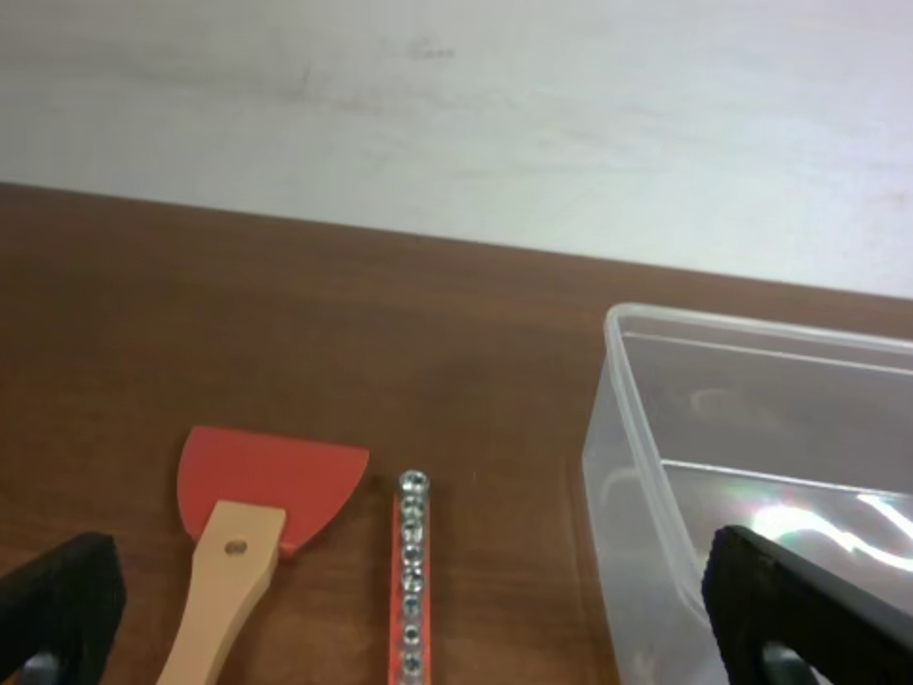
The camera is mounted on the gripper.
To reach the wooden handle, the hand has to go left.
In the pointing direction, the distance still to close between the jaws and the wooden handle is 5.4 in.
